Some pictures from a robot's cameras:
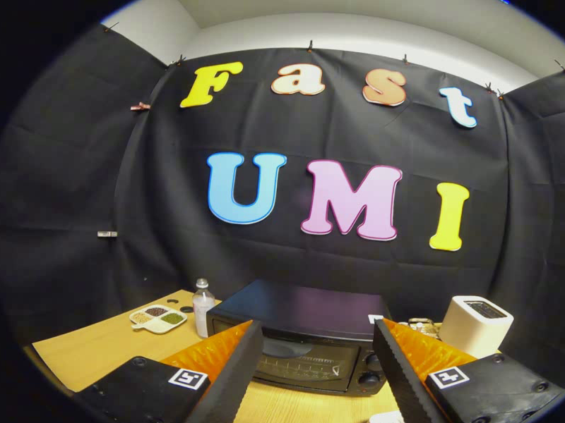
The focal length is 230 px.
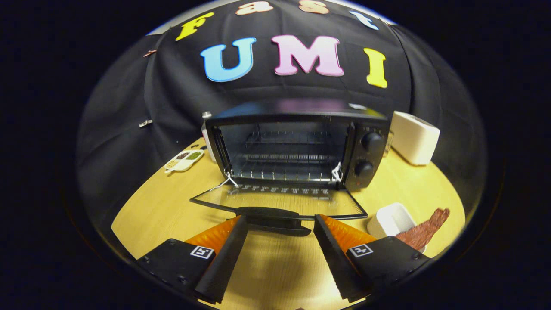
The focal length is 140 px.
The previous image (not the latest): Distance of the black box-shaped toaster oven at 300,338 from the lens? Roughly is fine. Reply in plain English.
Close to 0.30 metres.

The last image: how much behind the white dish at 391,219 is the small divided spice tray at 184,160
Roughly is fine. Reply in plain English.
Looks like 0.31 metres.

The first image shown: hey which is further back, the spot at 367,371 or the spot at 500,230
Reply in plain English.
The spot at 500,230.

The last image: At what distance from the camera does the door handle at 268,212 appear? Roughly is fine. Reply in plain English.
Around 0.16 metres.

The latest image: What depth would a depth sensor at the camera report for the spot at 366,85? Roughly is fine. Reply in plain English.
About 0.56 metres.

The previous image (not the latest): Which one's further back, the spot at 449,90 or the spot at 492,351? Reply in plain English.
The spot at 449,90, by depth.

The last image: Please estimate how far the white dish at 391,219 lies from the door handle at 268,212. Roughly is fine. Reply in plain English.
~0.20 metres

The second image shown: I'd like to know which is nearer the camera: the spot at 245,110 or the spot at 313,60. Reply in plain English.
The nearer one is the spot at 245,110.

